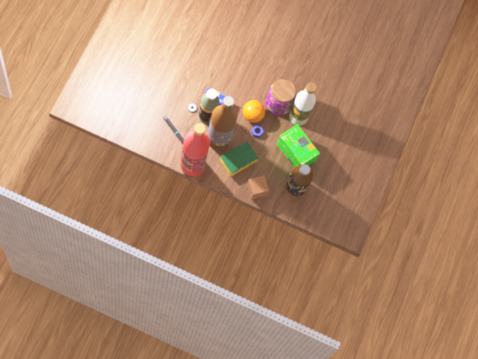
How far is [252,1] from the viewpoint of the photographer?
3363 mm

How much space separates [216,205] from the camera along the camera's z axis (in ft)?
12.672

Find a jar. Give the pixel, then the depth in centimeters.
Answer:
(281, 97), 313.9 centimeters

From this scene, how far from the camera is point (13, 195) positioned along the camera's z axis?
276.1cm

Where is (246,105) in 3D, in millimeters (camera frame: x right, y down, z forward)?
(24, -229, 3180)

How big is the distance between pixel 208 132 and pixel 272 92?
23.3 cm

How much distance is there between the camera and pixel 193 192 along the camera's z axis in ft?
12.693

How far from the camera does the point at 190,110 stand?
10.514 feet

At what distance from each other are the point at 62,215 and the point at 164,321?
2.435 feet

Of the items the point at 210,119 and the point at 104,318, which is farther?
the point at 104,318

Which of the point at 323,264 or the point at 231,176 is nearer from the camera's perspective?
the point at 231,176

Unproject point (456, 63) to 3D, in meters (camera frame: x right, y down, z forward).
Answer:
(0.890, -0.472, 4.173)

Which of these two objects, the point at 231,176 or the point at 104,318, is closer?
the point at 231,176

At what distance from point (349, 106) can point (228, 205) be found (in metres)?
0.783

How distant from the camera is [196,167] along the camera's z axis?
3073 millimetres

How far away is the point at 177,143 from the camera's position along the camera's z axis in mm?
3172

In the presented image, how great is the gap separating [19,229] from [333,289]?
4.220 feet

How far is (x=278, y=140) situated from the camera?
124.75 inches
